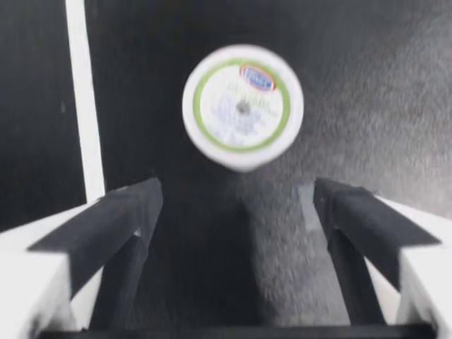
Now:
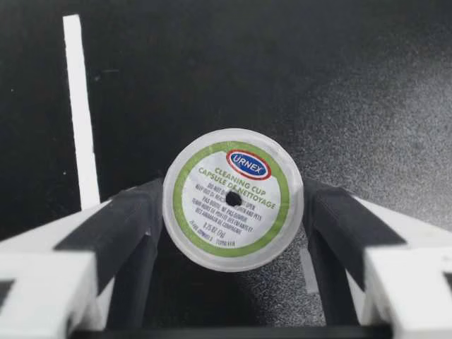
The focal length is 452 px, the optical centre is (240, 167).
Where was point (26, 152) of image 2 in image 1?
[27, 90]
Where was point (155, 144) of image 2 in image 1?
[156, 83]
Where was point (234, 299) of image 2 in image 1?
[234, 235]
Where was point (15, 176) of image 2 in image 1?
[16, 113]
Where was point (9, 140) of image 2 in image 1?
[10, 78]
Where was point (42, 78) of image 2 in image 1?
[43, 17]
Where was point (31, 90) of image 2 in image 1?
[32, 28]
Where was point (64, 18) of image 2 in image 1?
out of view
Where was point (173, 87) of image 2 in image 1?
[174, 27]
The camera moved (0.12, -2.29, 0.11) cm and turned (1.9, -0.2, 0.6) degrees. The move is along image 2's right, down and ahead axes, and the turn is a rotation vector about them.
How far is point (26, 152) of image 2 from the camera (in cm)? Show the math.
Same point in image 1: (27, 90)
Lens distortion: small
Without the rotation = (27, 90) rotated by (-1.9, 0.2, -0.6) degrees = (29, 108)
Disparity in y = 108 − 152 = -44 px
Pixels from centre = 108 − 167 = -59 px
Depth = (focal length × move down − pixels from centre × move ahead) ÷ disparity = (452 × (-2.29) − (-59) × 0.11) ÷ (-44) = (-1035.08 − (-6.49)) ÷ (-44) = -1028.59 ÷ (-44) = 23.4 cm
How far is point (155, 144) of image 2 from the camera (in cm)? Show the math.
Same point in image 1: (156, 83)
Lens distortion: small
Without the rotation = (156, 83) rotated by (-1.9, 0.2, -0.6) degrees = (157, 99)
Disparity in y = 99 − 144 = -45 px
Pixels from centre = 99 − 167 = -68 px
Depth = (focal length × move down − pixels from centre × move ahead) ÷ disparity = (452 × (-2.29) − (-68) × 0.11) ÷ (-45) = (-1035.08 − (-7.48)) ÷ (-45) = -1027.6 ÷ (-45) = 22.8 cm
